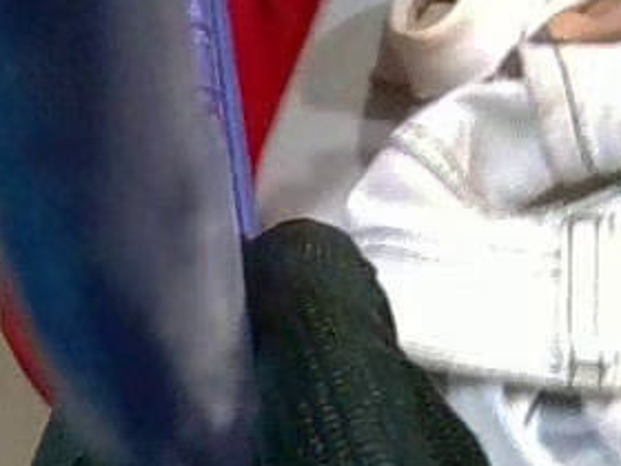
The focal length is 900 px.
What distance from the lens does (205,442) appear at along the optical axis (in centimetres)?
6.2

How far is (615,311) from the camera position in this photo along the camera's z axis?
0.778ft

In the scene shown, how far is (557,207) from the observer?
0.250m

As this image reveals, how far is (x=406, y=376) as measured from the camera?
7.1 centimetres

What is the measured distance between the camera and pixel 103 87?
5.5cm

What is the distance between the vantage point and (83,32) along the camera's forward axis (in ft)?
0.172

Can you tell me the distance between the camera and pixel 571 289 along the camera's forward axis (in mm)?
239

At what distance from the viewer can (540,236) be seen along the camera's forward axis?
0.246 metres

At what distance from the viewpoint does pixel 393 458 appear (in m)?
0.063
